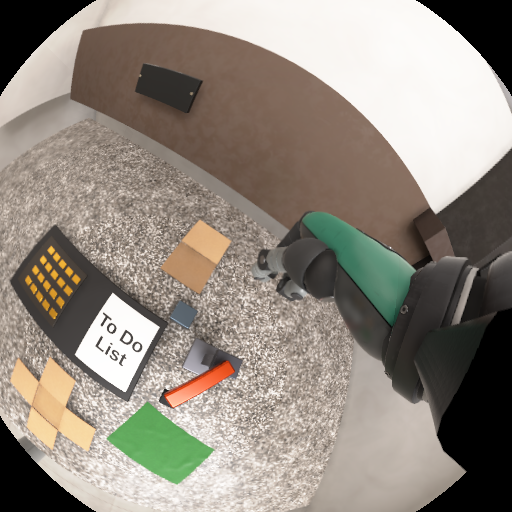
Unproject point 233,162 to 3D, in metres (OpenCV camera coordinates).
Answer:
(-0.087, -0.363, 0.640)

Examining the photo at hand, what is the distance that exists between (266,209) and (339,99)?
0.521 meters

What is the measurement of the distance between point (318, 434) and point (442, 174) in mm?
1207

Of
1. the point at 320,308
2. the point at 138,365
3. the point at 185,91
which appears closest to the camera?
the point at 138,365

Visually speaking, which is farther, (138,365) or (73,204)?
(73,204)

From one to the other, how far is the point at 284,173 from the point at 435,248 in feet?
2.101

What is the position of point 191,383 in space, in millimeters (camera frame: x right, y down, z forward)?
(-93, 185, 207)

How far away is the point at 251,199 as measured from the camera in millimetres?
741

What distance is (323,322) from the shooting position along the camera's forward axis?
2.008 ft

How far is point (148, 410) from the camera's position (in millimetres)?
235

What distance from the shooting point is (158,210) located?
1.577 feet

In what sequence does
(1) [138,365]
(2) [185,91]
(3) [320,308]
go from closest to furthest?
(1) [138,365]
(2) [185,91]
(3) [320,308]

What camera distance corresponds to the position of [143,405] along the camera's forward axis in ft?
0.775

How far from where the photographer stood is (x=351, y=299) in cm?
7.2

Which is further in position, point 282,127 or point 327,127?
point 282,127

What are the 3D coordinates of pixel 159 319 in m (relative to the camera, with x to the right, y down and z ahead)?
(-0.209, 0.137, 0.339)

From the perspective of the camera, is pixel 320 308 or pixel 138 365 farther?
pixel 320 308

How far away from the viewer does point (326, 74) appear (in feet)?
1.385

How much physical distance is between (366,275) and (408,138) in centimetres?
89.5

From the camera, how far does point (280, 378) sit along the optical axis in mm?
427

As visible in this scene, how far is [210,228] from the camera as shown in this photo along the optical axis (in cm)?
53.8

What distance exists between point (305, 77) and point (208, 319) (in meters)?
0.744

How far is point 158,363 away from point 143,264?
0.238m
